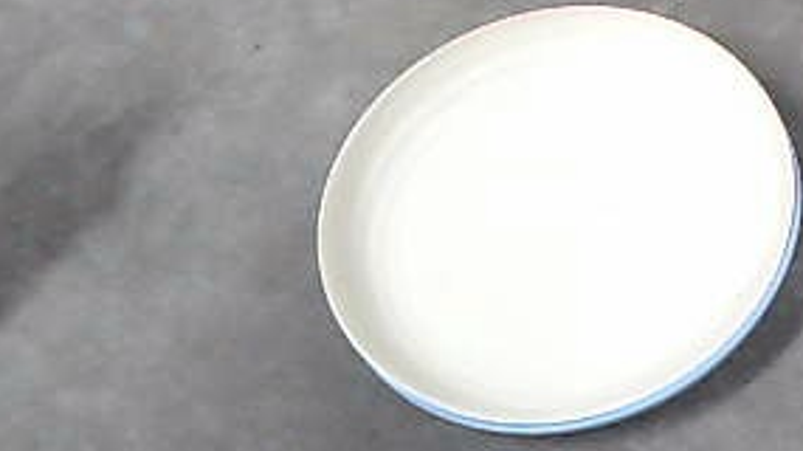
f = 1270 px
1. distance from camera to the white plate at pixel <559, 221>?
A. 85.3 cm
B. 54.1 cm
B
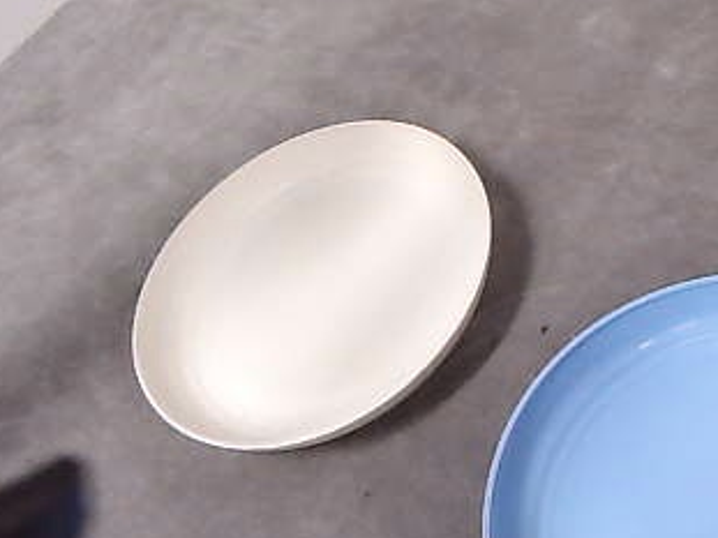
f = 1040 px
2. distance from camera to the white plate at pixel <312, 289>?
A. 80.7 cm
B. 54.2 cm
B
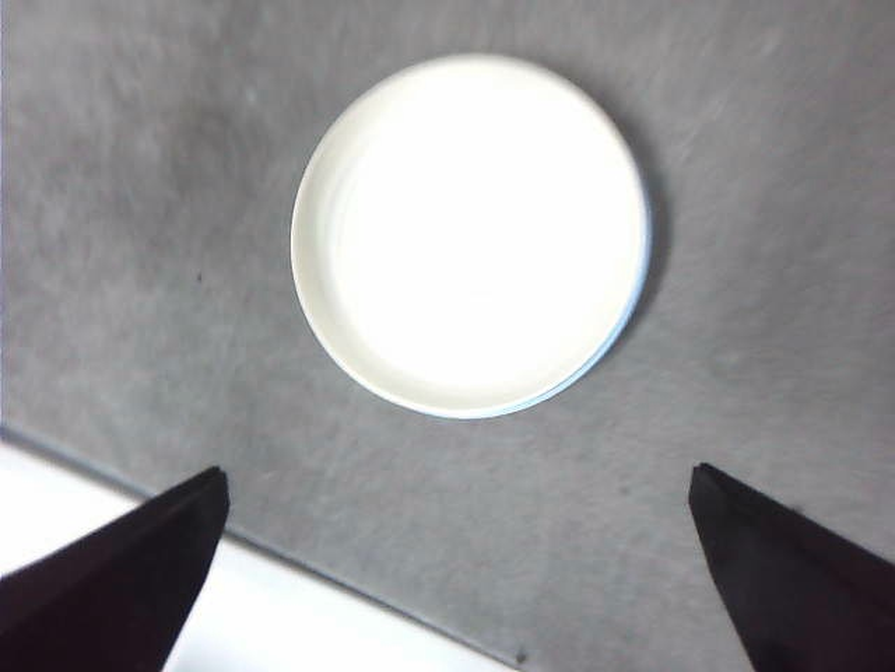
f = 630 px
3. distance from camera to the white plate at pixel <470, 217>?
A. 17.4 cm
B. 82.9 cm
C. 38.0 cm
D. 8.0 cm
C
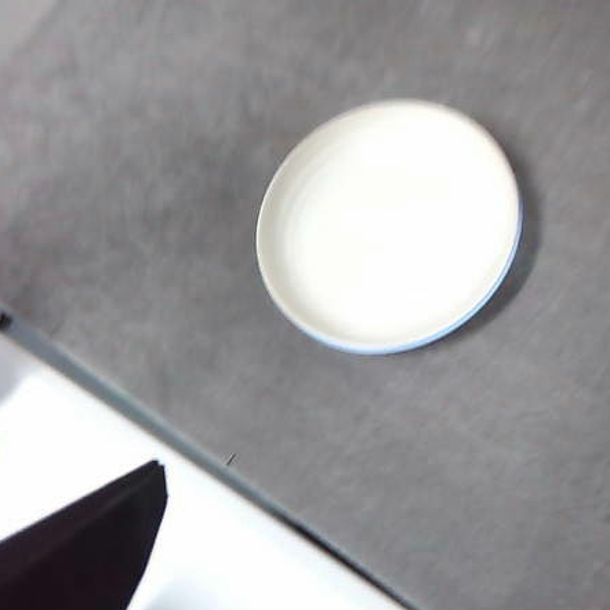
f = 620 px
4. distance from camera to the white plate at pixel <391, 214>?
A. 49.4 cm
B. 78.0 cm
A
